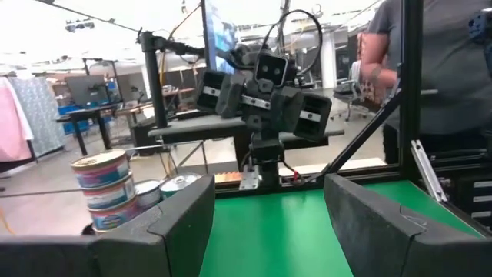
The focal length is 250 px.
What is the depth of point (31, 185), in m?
3.667
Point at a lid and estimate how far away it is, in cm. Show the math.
Position in the image: (178, 181)
Opposite edges: (161, 189), (198, 174)
Span in the image = sqrt((198 - 161)^2 + (189 - 174)^2) = 40 px
Real span ≈ 8.6 cm
Depth = focal length * real span / span in the image = 250 * 8.6 / 40 = 53.8 cm
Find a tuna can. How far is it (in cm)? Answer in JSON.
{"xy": [110, 218], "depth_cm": 42.3}
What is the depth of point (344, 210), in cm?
8.8
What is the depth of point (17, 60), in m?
4.381
